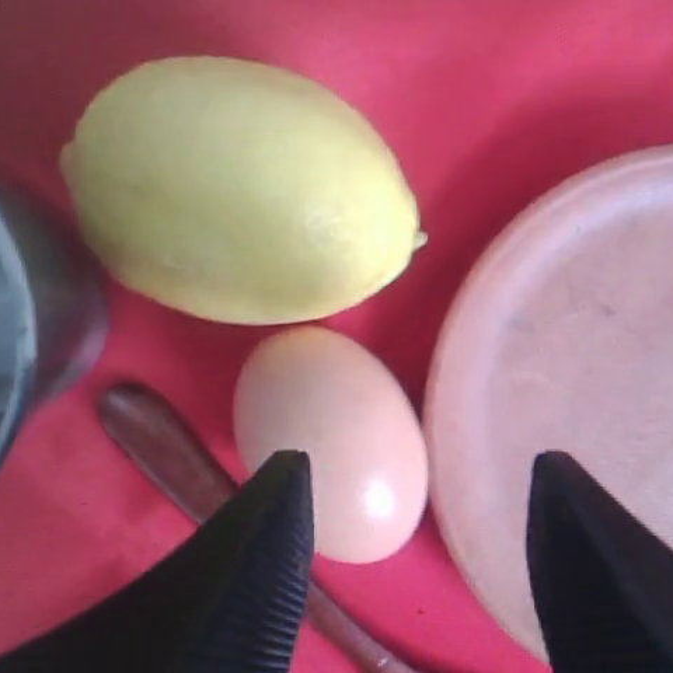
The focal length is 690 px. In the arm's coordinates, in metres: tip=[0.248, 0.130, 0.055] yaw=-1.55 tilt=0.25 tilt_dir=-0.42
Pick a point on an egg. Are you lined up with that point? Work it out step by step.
Egg: at (334, 442)
Where the gripper would land: (405, 442)
Error right in the image ~ -0.015 m
Error up in the image ~ 0.001 m
Image right, in the arm's axes = (cos(yaw), sin(yaw)) = (cos(-1.55), sin(-1.55)) = (0.021, -1.000)
Image up, in the arm's axes = (-sin(yaw), cos(yaw)) = (1.000, 0.021)
Move = error right * image right + error up * image up = -0.015 * (0.021, -1.000) + 0.001 * (1.000, 0.021) = (0.001, 0.015) m
Goal = tip + move = (0.248, 0.130) + (0.001, 0.015) = (0.249, 0.145) m
Distance to move = sqrt(0.001**2 + 0.015**2) = 0.015 m
Lined up (within 0.02 m)? 0.015 < 0.02, so yes
